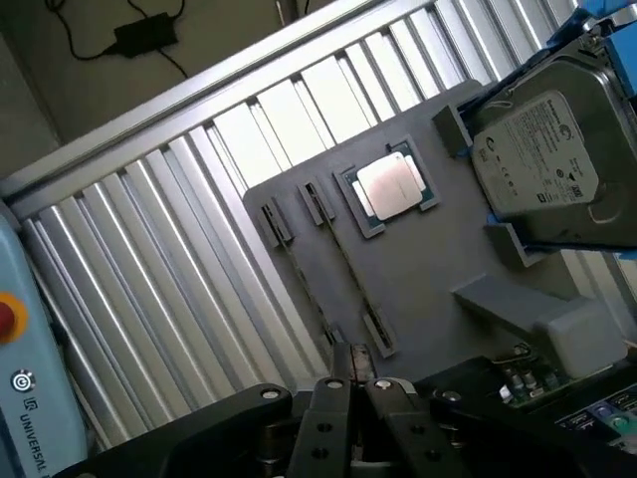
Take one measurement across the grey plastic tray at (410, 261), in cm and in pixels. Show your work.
True size ≈ 16.8 cm
Edges: (297, 308), (488, 213)
Size in pixels = √((488 − 297)² + (308 − 213)²) = 213 px
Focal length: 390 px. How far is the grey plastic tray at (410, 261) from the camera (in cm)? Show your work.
Depth = focal length × true size / size in pixels = 390 × 16.8 / 213 = 30.8 cm
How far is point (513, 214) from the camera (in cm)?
27.5
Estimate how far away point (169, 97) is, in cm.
31.2
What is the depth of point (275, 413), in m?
0.099
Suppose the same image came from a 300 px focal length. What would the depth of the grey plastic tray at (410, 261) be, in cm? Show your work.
Depth = focal length × true size / size in pixels = 300 × 16.8 / 213 = 23.7 cm
